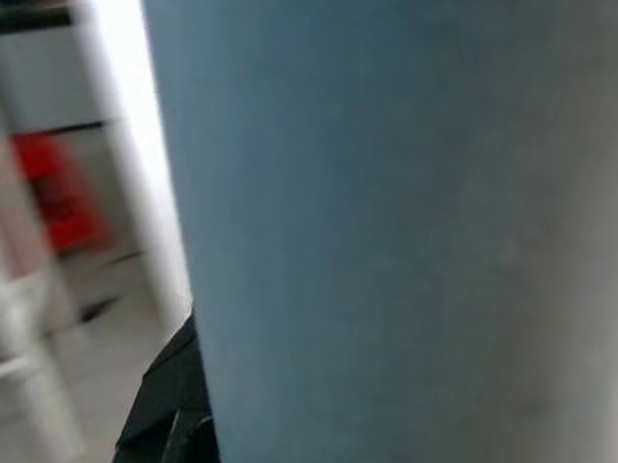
Depth-wise, point [170, 358] or the leg at [431, 186]: which comes first? -> The leg at [431, 186] is closer to the camera.
Looking at this photo, what's the depth of point [338, 66]? -> Roughly 41 mm from the viewpoint.
What's the depth to point [519, 222]? -> Somewhere near 45 mm.
Looking at this photo, what's the depth of point [409, 147]? -> That's 43 mm.
How far apart are point [409, 147] and the leg at [431, 186] in real space, point to point? -> Around 4 mm, point to point.
Point [451, 376] — depth? -> 52 mm, roughly.
